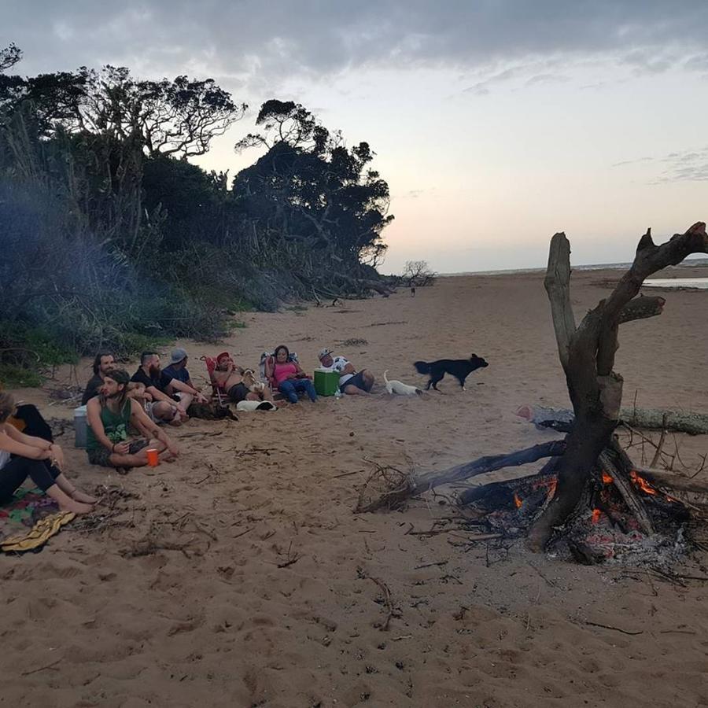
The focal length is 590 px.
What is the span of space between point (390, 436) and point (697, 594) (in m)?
3.79

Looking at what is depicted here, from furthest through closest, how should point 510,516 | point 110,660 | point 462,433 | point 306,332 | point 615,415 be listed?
point 306,332
point 462,433
point 510,516
point 615,415
point 110,660

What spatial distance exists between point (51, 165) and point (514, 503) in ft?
40.8

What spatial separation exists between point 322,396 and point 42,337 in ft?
15.4

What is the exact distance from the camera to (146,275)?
14.8 metres

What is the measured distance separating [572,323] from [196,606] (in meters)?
2.89

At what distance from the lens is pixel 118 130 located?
16.4 meters

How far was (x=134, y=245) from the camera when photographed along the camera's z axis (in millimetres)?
15188

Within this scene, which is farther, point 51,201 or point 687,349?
point 687,349

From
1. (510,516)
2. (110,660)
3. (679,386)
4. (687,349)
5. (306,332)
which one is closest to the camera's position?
(110,660)

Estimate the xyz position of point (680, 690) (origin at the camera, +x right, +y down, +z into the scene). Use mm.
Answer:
(1465, 1507, 2648)

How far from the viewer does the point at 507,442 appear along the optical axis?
6.50 meters

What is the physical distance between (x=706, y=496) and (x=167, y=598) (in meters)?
3.87

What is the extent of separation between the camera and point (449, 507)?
15.4 ft

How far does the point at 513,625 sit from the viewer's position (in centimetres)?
317

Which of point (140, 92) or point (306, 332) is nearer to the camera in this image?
point (306, 332)

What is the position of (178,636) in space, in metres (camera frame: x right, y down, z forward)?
(-0.92, 1.48, 3.10)

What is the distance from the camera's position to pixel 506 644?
3.02 metres

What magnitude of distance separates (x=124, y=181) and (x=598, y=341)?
14732mm

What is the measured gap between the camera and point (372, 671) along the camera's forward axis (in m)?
2.85

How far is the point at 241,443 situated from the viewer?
6496 millimetres

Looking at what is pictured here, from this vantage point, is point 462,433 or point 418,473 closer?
point 418,473

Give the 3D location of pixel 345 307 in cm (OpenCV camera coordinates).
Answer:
(-34, -188, 2419)
